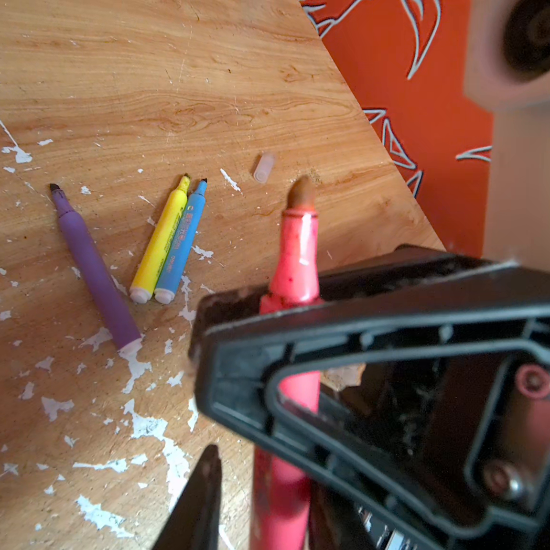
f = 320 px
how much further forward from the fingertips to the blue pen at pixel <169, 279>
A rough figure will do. 6 in
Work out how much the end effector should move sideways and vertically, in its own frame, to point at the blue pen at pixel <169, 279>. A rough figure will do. left by 2 in, then down by 1 in
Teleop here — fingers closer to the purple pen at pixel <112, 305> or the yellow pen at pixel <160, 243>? the purple pen
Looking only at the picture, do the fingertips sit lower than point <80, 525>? no
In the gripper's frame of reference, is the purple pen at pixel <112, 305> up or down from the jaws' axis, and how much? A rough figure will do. down by 1 in
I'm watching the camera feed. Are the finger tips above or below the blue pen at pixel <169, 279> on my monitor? below
